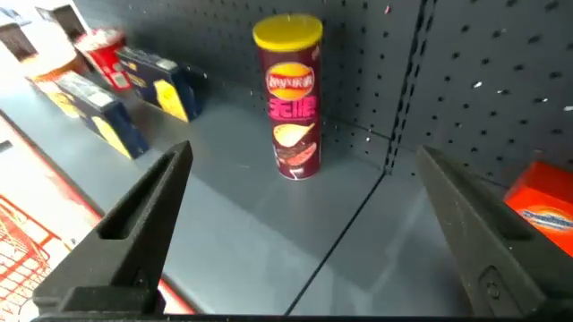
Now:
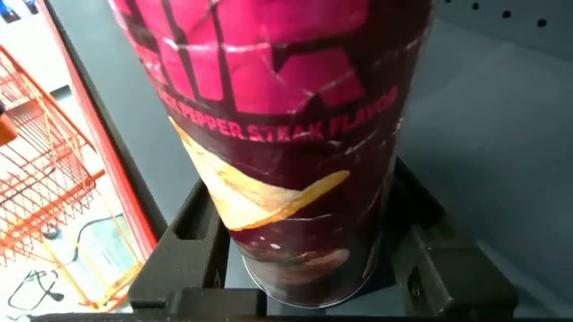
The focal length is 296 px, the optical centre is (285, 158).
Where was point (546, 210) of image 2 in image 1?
[328, 222]
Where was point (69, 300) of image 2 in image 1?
out of view
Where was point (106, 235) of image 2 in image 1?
hidden
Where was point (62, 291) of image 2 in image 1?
out of view
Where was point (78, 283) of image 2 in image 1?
out of view
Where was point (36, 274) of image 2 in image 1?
out of view
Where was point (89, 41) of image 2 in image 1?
[59, 152]
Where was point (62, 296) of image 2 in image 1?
out of view
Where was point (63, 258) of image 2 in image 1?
out of view
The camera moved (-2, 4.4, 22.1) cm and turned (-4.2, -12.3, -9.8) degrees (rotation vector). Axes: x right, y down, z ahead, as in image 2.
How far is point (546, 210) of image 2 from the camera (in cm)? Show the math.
Match in image 1: (328, 222)
Lens distortion: small
Corrected for the turn = (328, 222) rotated by (4.2, 12.3, 9.8) degrees = (384, 215)
Shift in x = 384 - 546 = -162 px
Pixels from centre = 384 - 285 = 99 px
Depth = (focal length · move right - pixels from centre · move ahead) / shift = (296 · (-2) - 99 · 22.1) / (-162) = (-592 - 2187.9) / (-162) = -2779.9 / (-162) = 17.2 cm
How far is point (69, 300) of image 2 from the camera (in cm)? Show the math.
Match in image 1: out of view, so can't triangulate
Depth by eye ≈ 107.5 cm
